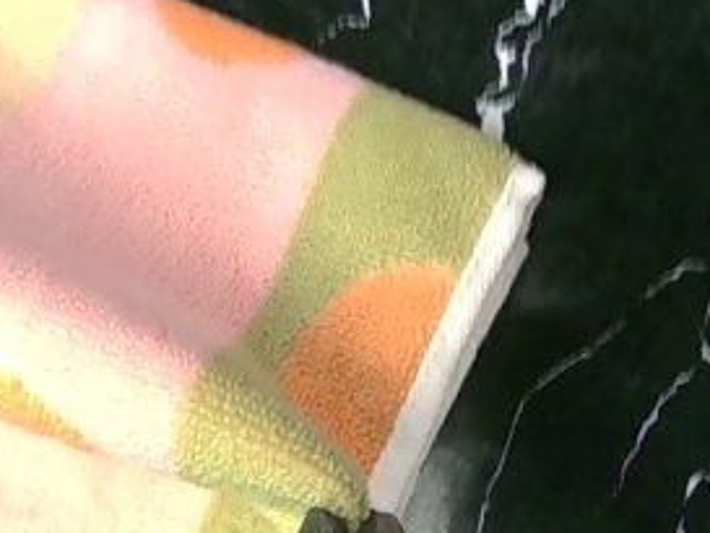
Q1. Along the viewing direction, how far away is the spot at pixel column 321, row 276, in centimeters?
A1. 18.7

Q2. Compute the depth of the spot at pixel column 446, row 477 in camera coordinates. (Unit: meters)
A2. 0.209

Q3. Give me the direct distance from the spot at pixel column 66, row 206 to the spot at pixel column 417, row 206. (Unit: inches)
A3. 2.5

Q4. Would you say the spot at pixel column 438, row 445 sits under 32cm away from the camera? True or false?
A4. True

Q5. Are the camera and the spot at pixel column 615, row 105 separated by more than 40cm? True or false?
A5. False

